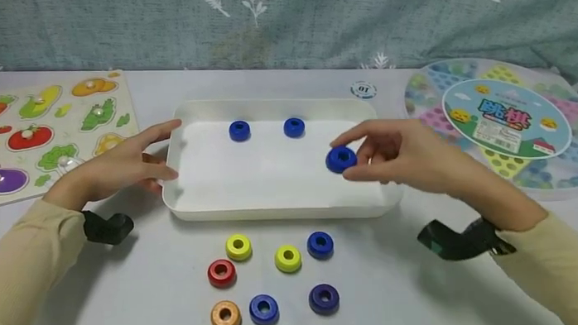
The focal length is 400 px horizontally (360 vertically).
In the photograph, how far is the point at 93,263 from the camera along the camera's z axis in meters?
0.423

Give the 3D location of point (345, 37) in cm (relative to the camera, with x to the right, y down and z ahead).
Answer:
(9.0, -22.0, 63.1)

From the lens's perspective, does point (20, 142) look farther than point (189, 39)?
No

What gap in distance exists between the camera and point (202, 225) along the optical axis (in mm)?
463

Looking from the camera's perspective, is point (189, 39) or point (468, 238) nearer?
point (468, 238)

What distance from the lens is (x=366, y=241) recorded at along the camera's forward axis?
474mm

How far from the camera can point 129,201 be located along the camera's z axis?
0.461m

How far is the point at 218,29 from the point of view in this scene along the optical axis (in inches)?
23.12

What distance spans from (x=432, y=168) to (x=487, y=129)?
285 millimetres

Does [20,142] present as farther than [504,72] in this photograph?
No

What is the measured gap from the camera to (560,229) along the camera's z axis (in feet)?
1.047

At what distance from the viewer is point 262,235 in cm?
45.9

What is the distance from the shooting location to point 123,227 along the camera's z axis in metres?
0.415

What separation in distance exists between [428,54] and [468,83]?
86 millimetres

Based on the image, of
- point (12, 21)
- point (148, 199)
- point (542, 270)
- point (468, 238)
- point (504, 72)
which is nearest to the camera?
point (542, 270)

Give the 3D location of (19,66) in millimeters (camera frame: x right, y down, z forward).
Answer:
(-434, -170, 594)

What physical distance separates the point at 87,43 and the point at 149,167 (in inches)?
12.18

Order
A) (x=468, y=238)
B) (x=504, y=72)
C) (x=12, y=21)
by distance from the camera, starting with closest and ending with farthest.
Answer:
(x=468, y=238)
(x=12, y=21)
(x=504, y=72)

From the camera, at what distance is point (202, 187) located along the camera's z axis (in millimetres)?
490

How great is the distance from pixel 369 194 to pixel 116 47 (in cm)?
44.3

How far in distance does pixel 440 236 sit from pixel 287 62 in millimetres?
396

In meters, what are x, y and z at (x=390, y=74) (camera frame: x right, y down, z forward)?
(0.162, -0.157, 0.649)

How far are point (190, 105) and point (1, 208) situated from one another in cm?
26.9
